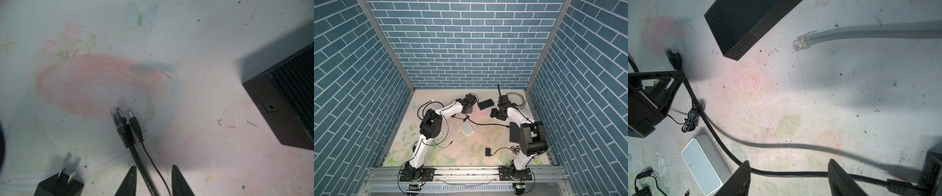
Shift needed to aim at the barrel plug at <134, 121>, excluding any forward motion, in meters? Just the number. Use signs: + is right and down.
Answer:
(-0.019, -0.019)
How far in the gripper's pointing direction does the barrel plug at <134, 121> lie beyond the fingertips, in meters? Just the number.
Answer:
0.043
